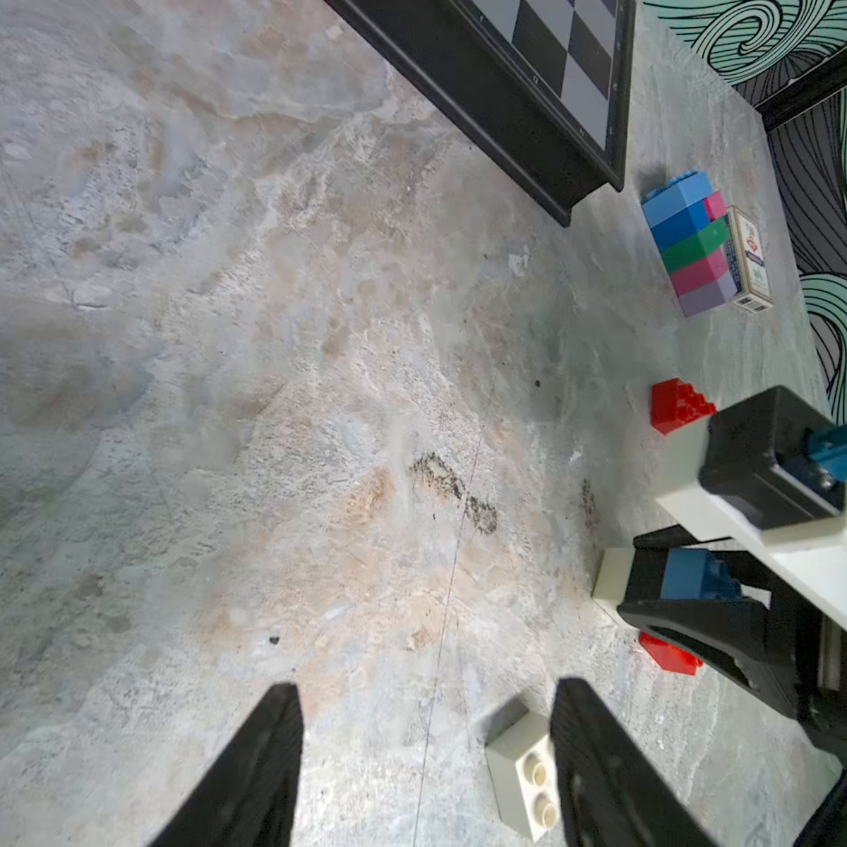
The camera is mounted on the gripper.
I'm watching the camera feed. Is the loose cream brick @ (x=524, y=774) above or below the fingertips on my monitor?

The loose cream brick @ (x=524, y=774) appears below the fingertips in the picture.

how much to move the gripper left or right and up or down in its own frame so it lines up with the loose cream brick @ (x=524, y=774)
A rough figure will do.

Shift 4 cm to the right and 12 cm down.

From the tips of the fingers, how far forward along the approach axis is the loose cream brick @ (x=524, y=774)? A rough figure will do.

Approximately 5 cm.

